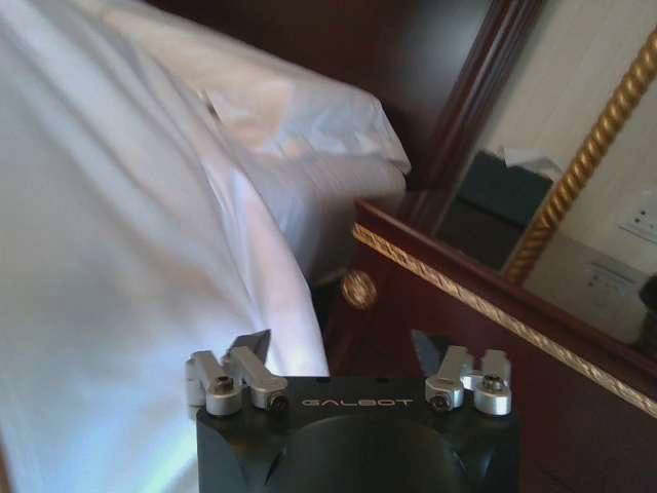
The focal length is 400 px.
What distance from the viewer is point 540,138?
0.89 meters

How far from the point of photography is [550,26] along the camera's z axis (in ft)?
2.75

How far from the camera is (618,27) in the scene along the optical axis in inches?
30.62

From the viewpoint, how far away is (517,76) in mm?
887
